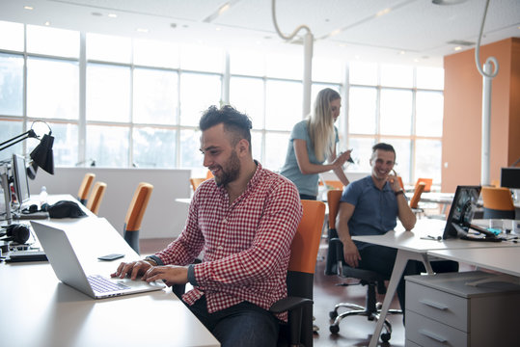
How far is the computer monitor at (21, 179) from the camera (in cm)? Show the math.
Opposite edges: (13, 154), (21, 204)
Actual span ≈ 37.5 cm
Span in the image = sqrt((21 - 13)^2 + (204 - 154)^2) = 51 px
Focal length ≈ 470 px
Distance = focal length * actual span / span in the image = 470 * 37.5 / 51 = 345.6 cm
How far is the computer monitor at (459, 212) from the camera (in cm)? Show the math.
Opposite edges: (470, 185), (453, 238)
Actual span ≈ 32.4 cm
Span in the image = sqrt((470 - 453)^2 + (238 - 185)^2) = 56 px
Distance = focal length * actual span / span in the image = 470 * 32.4 / 56 = 271.9 cm
